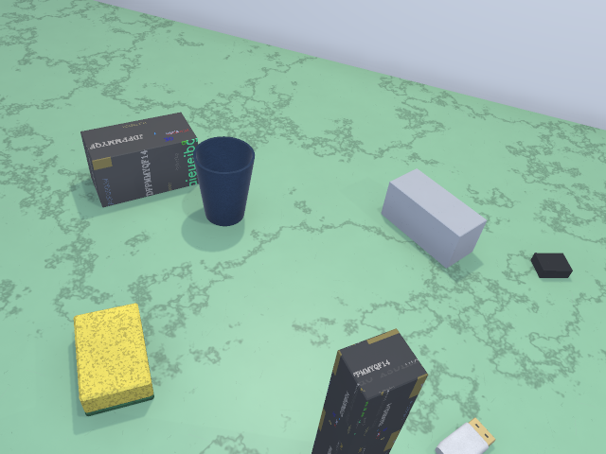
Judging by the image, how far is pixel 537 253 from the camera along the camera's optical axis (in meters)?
0.649

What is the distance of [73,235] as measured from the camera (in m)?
0.620

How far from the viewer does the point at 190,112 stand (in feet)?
2.682

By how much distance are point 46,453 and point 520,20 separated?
2.734 feet

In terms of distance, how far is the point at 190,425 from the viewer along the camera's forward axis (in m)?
0.476

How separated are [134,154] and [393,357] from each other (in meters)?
0.421

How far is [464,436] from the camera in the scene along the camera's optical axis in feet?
1.575

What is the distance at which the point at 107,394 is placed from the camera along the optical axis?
458mm

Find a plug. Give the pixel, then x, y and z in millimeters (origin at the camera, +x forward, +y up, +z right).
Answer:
(467,440), at (478, -189, 145)

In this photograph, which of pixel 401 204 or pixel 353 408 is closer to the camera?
pixel 353 408

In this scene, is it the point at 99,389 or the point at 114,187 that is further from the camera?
the point at 114,187

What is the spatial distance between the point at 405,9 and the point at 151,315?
632 mm

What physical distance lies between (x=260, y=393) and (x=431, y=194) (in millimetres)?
309

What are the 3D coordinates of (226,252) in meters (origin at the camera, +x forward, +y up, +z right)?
(0.624, -0.029, -0.088)

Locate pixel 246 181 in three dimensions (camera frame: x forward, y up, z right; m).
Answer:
(0.611, 0.052, -0.064)

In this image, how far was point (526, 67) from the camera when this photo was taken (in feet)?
2.849

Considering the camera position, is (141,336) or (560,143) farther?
(560,143)

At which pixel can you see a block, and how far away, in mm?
(551, 265), 637 mm

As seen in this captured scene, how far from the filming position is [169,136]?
25.58 inches
